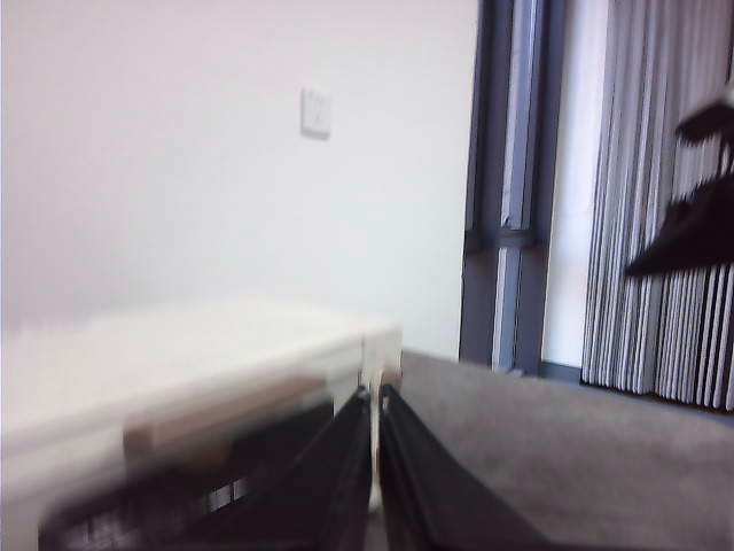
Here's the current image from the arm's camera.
<question>Report the depth value at the oven near x=196, y=367.</question>
<answer>Its depth is about 330 millimeters.</answer>
<question>Taking depth into account, what's the distance between the oven near x=196, y=367 and the point at x=99, y=308?</question>
<answer>My estimate is 535 millimeters.</answer>
<question>In terms of distance from the camera, does the point at x=99, y=308 exceed the point at x=248, y=169? Answer yes or no.</question>
<answer>No.</answer>
